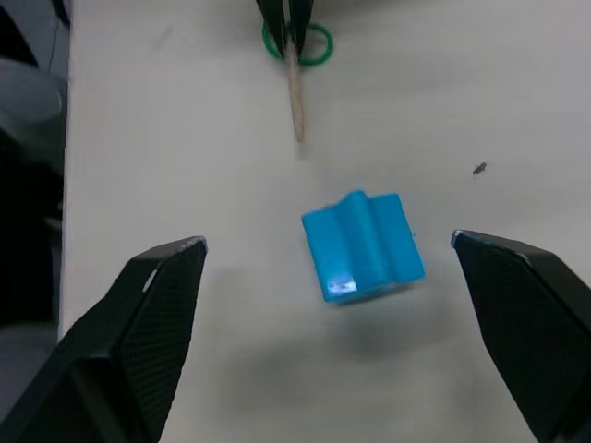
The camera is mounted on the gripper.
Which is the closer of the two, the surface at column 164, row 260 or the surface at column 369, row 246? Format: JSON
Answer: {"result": "surface at column 164, row 260"}
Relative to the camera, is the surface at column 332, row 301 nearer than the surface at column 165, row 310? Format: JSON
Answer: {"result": false}
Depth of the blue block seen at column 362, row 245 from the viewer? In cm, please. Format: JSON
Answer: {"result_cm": 10.7}
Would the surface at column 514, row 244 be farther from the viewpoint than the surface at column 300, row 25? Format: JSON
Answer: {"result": false}
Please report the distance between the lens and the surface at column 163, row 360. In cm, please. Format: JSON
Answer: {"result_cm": 6.9}
